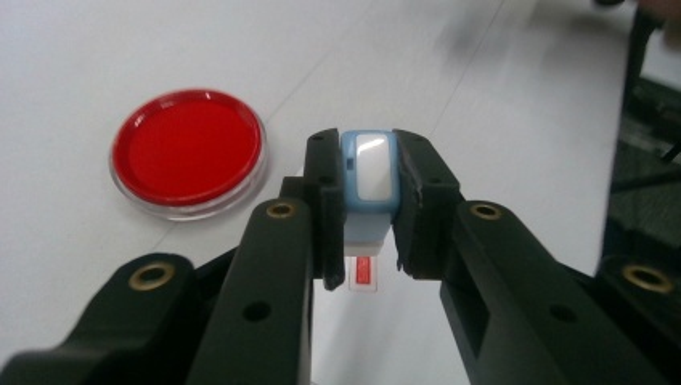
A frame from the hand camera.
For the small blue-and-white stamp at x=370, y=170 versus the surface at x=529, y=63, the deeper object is the surface at x=529, y=63.
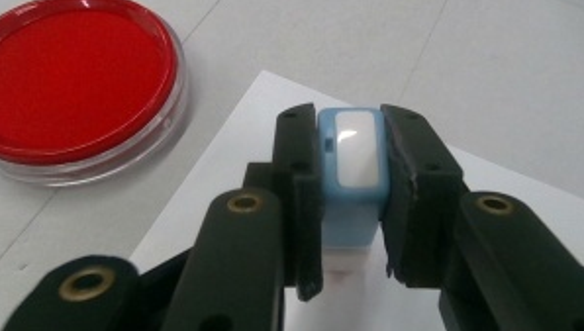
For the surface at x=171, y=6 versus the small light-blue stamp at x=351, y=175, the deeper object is the surface at x=171, y=6.
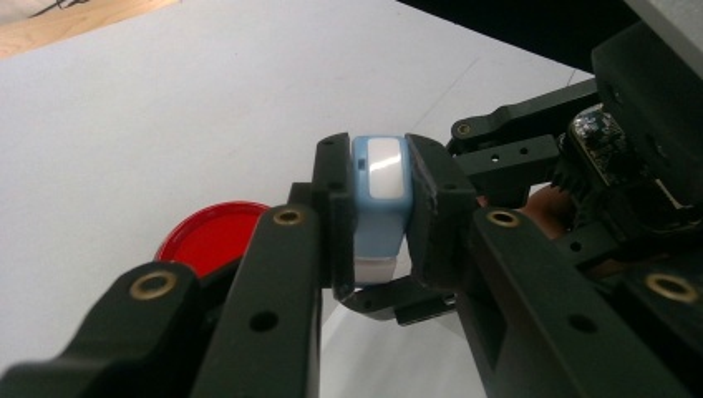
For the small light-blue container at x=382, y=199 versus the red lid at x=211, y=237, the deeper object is the red lid.
